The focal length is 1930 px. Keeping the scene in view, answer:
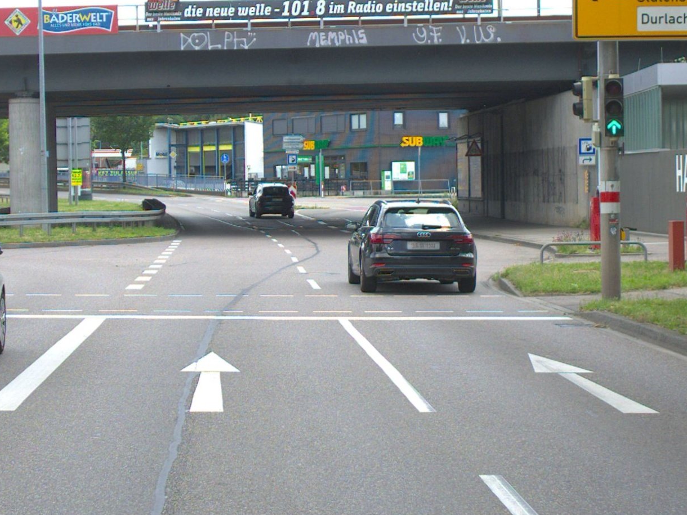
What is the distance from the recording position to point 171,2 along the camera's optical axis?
6667cm

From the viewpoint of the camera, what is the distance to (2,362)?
17081mm

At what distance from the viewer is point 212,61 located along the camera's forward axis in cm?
6893

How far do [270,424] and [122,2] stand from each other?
5555cm

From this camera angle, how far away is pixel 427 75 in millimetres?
68485

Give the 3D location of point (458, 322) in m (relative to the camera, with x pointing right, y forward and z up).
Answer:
(1.36, 22.99, -0.77)

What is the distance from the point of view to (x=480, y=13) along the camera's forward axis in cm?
6593

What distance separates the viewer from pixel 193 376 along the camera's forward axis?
15831 mm

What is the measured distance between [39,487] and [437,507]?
2.10m

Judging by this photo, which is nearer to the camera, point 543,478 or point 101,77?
point 543,478

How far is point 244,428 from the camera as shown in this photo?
12.6 m

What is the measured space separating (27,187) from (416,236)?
138ft

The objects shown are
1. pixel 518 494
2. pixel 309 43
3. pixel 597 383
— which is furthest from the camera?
pixel 309 43

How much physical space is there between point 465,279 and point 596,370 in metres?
12.5

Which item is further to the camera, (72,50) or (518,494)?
(72,50)

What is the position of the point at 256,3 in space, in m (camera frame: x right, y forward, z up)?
(-3.00, 66.61, 8.76)

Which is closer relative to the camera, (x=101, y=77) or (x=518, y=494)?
(x=518, y=494)

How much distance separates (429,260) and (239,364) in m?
11.6

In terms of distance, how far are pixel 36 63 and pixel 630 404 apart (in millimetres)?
57107

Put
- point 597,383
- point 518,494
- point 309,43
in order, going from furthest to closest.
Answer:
point 309,43 → point 597,383 → point 518,494

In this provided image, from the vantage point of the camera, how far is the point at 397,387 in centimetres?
1535

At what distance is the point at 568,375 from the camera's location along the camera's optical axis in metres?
16.5

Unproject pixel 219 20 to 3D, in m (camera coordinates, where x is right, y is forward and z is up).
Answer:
(-4.36, 67.84, 8.30)
